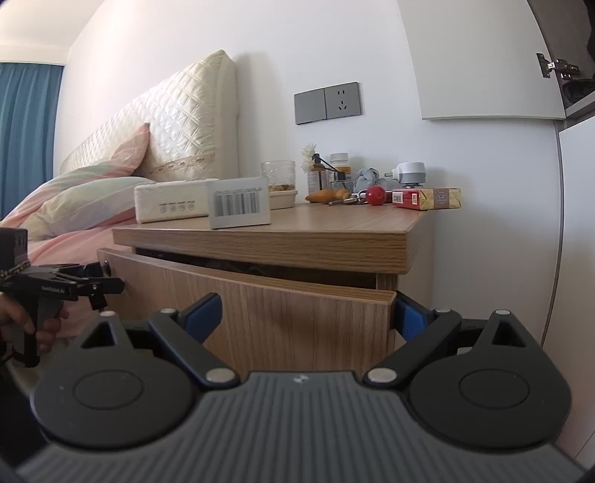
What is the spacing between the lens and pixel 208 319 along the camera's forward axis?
10.8 centimetres

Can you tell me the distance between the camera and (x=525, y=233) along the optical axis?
18.13 inches

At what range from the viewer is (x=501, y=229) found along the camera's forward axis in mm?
490

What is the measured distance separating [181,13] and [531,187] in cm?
136.8

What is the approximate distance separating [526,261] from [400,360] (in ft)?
2.056

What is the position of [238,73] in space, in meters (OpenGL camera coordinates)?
(-0.198, 0.486, -0.741)

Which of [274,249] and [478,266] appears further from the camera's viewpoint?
[478,266]

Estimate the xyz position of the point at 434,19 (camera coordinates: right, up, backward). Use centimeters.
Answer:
(30.5, 48.8, -44.4)

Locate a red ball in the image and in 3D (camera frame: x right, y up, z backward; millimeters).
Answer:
(376, 195), at (107, 49, -385)

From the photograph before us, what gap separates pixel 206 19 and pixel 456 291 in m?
1.193

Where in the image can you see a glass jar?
(279,177)

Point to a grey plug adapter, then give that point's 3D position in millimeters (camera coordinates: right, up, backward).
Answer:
(409, 173), at (211, 112, -510)

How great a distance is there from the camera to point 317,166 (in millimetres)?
601

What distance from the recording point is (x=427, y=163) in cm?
55.1

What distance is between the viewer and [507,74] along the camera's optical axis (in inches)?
15.66

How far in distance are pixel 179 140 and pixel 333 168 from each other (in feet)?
1.473

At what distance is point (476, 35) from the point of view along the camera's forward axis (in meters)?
0.407

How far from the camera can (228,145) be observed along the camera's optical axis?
0.724 metres

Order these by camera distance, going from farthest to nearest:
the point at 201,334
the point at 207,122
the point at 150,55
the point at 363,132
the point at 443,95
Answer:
the point at 150,55
the point at 207,122
the point at 363,132
the point at 443,95
the point at 201,334

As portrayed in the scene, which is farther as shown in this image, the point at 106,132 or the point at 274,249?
the point at 106,132
